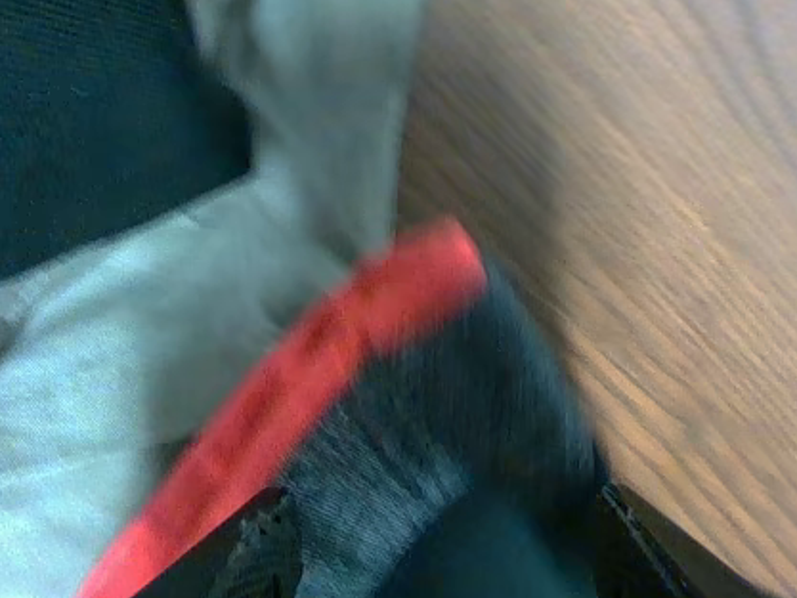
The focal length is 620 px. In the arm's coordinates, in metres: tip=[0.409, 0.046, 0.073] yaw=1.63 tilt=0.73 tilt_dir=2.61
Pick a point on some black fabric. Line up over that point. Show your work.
Black fabric: pixel (37, 123)
Where the gripper would land: (307, 458)
Offset right in the picture ~ -0.057 m
Offset up in the picture ~ 0.053 m
Picture right, in the arm's axes = (cos(yaw), sin(yaw)) = (cos(1.63), sin(1.63)) = (-0.059, 0.998)
Picture up, in the arm's axes = (-sin(yaw), cos(yaw)) = (-0.998, -0.059)
Move = offset right * picture right + offset up * picture up = -0.057 * (-0.059, 0.998) + 0.053 * (-0.998, -0.059) = (-0.050, -0.060) m
New position = tip + move = (0.409, 0.046) + (-0.050, -0.060) = (0.359, -0.014) m
Length of the move = sqrt((-0.050)**2 + (-0.060)**2) = 0.078 m
Lined up before the move (within 0.02 m)? 0.078 >= 0.02, so no
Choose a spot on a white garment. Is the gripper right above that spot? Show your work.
White garment: pixel (29, 386)
Where the gripper would land: (307, 458)
Offset right in the picture ~ -0.062 m
Offset up in the picture ~ 0.020 m
Picture right, in the arm's axes = (cos(yaw), sin(yaw)) = (cos(1.63), sin(1.63)) = (-0.059, 0.998)
Picture up, in the arm's axes = (-sin(yaw), cos(yaw)) = (-0.998, -0.059)
Move = offset right * picture right + offset up * picture up = -0.062 * (-0.059, 0.998) + 0.020 * (-0.998, -0.059) = (-0.016, -0.063) m
New position = tip + move = (0.409, 0.046) + (-0.016, -0.063) = (0.393, -0.017) m
Length of the move = sqrt((-0.016)**2 + (-0.063)**2) = 0.065 m
Lined up (within 0.02 m)? 0.065 >= 0.02, so no
